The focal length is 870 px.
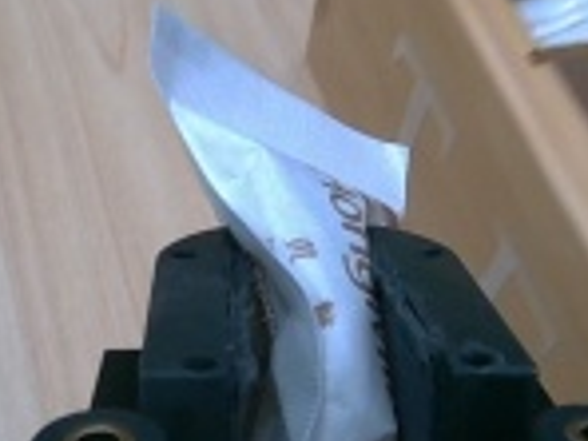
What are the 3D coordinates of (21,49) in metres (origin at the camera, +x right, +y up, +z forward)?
(-0.081, 0.051, 0.252)

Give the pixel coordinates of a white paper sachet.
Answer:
(292, 188)

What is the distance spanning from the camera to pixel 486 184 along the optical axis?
0.172 meters

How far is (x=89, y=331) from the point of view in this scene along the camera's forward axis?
0.203 metres

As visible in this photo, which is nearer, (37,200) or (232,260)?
(232,260)

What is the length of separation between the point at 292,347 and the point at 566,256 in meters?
0.077

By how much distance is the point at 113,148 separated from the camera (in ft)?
0.772

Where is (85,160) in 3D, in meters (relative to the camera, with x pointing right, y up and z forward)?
(-0.057, 0.016, 0.232)

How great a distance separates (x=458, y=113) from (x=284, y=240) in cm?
9.6

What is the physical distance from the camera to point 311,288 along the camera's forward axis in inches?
3.47

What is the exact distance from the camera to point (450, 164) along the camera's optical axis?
18.6 cm

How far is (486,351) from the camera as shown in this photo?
0.250 ft

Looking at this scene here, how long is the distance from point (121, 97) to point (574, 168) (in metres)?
0.139

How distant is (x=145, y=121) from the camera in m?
0.242

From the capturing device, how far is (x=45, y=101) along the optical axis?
0.242 metres

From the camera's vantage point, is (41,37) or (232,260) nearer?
(232,260)

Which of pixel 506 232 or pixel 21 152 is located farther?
pixel 21 152
